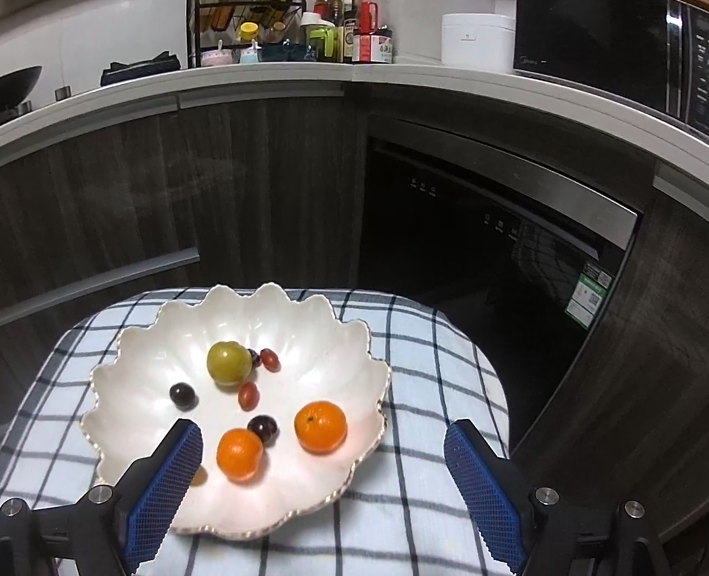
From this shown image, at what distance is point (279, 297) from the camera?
0.390 metres

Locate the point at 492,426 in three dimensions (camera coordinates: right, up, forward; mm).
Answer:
(145, -139, 321)

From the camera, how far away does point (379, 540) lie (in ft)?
0.735

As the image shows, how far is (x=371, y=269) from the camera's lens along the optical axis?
0.886 meters

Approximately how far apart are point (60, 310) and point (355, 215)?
755 millimetres

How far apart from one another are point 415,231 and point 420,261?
6.3cm

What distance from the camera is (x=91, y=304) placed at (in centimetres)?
62.0

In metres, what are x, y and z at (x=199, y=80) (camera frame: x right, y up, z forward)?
(-0.272, 0.394, 0.516)

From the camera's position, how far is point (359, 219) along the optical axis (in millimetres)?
866

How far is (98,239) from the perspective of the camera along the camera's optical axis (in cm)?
57.2

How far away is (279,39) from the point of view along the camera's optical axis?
0.822 metres

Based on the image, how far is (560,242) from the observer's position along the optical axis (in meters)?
0.416

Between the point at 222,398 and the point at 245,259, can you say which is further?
the point at 245,259

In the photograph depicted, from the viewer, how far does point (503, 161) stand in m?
0.462

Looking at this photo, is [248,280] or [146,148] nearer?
[146,148]

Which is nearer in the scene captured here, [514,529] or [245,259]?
[514,529]

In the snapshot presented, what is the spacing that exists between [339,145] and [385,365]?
2.033ft

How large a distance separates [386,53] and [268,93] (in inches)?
13.19

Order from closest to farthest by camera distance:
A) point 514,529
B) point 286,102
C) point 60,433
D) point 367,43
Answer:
point 514,529
point 60,433
point 286,102
point 367,43

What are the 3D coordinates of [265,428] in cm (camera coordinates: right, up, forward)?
(-7.8, -12.3, 28.2)

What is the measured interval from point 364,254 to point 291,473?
67.5 cm

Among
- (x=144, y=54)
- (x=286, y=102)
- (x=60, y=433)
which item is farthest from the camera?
(x=144, y=54)

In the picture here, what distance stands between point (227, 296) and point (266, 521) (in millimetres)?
256
